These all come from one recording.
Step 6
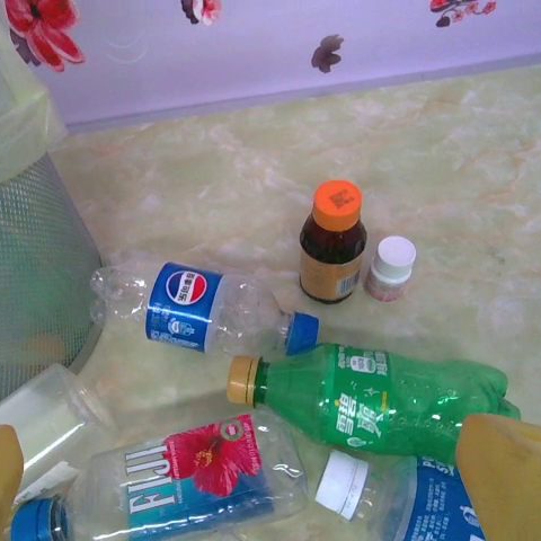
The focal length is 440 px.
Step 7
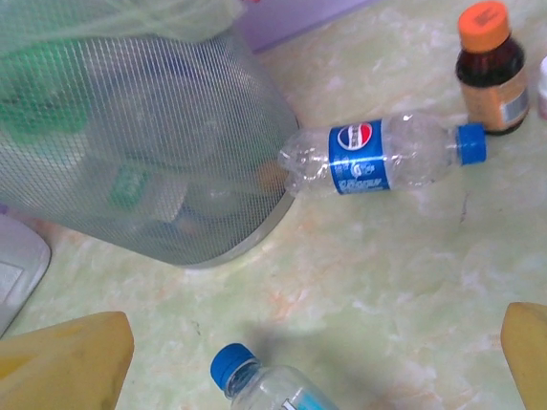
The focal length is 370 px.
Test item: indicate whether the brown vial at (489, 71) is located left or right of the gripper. right
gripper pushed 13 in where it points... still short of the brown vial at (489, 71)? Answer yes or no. No
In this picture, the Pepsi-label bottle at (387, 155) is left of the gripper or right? right
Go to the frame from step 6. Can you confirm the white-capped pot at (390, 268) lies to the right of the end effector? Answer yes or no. Yes
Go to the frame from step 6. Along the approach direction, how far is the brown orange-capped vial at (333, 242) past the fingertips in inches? 7.5
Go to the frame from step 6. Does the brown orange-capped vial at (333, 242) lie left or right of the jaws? right
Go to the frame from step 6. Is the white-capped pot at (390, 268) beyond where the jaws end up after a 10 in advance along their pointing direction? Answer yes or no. No
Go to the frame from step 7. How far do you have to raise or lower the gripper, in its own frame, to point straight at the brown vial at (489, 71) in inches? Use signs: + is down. -1.4
